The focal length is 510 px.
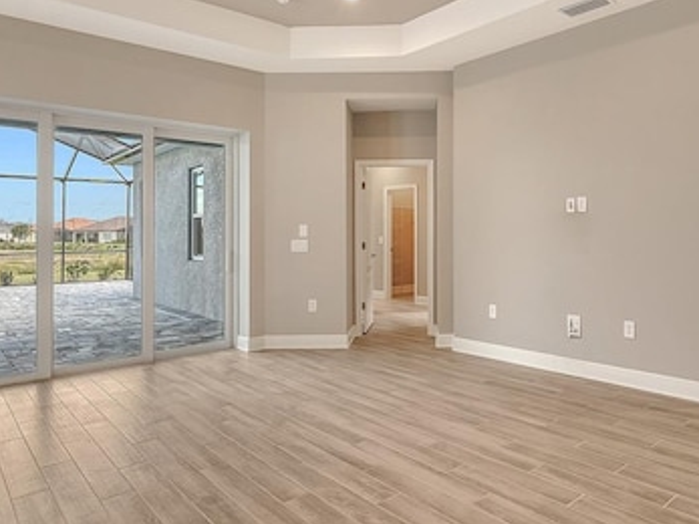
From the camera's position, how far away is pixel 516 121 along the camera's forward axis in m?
4.61

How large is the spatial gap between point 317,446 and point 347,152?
3.52m

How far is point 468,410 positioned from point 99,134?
4.17m

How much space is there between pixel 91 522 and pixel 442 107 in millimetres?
4546

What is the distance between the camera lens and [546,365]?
4.45 metres

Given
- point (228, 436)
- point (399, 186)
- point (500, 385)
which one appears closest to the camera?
point (228, 436)

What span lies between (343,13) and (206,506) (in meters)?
4.08

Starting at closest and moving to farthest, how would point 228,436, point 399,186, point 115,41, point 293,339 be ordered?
point 228,436
point 115,41
point 293,339
point 399,186

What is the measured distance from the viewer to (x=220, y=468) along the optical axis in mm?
2892

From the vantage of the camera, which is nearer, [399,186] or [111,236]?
[111,236]

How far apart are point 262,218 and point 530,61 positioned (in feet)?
10.4

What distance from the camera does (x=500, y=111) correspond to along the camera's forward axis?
15.6 feet

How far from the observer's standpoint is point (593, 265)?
4.04m

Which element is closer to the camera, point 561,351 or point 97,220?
point 561,351

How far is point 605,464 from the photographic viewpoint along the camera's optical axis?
8.49 ft

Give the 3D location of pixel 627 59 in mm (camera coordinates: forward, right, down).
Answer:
(3662, 2197, -1596)

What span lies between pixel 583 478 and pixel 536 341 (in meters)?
2.19

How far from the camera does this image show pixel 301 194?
5659 mm

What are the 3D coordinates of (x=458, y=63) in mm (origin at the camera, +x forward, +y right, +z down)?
(5079, 1147, -2054)

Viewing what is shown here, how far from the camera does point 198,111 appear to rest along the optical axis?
5289mm

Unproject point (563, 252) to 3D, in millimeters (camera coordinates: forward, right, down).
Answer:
(4280, 1897, -80)

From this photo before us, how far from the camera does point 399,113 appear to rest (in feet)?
20.2

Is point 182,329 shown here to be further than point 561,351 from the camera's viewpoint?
Yes
